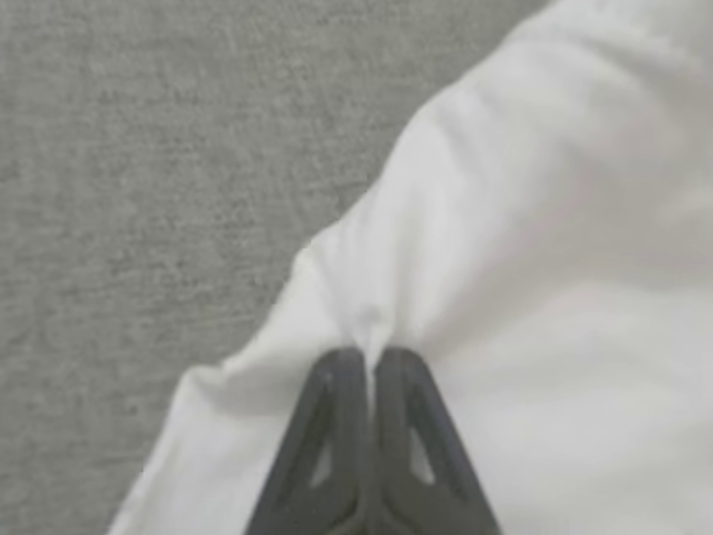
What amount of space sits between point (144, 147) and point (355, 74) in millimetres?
35

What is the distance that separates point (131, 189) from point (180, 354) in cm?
2.5

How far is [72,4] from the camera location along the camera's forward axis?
0.13 m

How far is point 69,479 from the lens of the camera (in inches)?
3.70

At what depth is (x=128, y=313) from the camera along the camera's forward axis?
105 mm

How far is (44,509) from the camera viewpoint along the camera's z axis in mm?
92

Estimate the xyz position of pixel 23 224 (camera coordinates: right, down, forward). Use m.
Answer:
(-0.042, -0.005, 0.108)

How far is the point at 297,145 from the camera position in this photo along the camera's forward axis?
12.2 cm

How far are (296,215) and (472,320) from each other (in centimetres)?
2.8

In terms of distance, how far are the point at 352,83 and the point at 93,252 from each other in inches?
1.86

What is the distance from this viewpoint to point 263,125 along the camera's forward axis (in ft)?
0.40

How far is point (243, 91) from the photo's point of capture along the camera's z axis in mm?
126

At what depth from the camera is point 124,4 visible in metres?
0.13

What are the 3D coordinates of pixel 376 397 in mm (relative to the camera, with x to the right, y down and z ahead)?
(2, 14, 90)

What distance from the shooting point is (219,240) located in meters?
0.11

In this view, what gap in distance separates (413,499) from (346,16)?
0.284ft

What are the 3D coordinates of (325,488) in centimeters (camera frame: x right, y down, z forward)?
(-0.3, 2.0, 7.8)
